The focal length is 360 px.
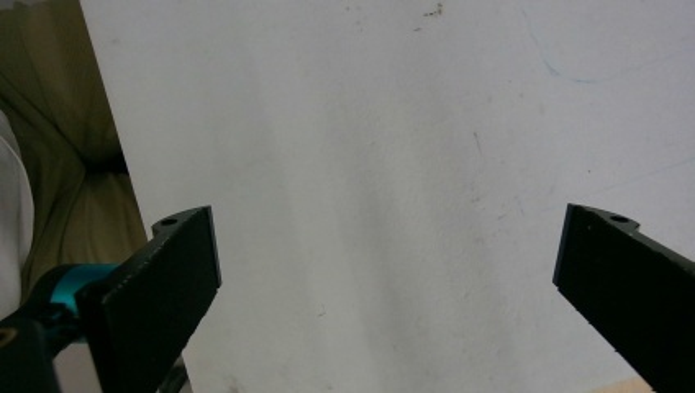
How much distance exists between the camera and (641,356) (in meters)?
0.072

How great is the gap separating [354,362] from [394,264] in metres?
0.069

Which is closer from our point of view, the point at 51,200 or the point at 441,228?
the point at 441,228

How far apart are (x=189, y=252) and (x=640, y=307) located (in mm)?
98

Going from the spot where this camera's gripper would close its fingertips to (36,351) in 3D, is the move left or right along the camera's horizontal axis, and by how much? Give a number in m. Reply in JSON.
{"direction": "left", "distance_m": 0.054}

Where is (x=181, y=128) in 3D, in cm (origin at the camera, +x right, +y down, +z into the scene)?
(-11.5, -4.8, 24.7)

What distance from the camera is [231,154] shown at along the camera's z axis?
244 mm

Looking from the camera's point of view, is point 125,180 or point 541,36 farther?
point 125,180

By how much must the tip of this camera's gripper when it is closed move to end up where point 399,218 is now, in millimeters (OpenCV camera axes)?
(27, 6, 126)

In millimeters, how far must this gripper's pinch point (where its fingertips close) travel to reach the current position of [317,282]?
137

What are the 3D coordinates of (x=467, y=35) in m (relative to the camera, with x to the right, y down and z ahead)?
(0.085, -0.113, 0.247)

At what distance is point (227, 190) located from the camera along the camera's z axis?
24.3 cm

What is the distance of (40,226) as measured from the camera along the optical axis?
13.69 inches

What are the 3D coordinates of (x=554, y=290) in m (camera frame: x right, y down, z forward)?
(0.138, 0.062, 0.233)

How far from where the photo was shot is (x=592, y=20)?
246 mm

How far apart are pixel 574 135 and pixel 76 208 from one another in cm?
46.0

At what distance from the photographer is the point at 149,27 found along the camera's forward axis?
25.2 centimetres

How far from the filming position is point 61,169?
377 mm

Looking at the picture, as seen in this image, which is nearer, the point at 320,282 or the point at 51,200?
the point at 320,282

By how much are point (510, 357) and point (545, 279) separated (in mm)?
56

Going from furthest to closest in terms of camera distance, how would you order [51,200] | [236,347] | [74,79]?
[74,79] → [51,200] → [236,347]

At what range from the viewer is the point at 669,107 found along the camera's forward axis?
0.788 feet

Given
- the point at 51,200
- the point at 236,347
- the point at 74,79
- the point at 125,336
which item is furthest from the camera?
the point at 74,79

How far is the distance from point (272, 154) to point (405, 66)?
0.362 feet

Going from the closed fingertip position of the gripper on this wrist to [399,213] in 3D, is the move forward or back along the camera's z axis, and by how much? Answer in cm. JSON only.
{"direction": "forward", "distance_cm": 12.7}

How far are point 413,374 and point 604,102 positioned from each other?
224mm

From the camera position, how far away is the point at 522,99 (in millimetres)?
243
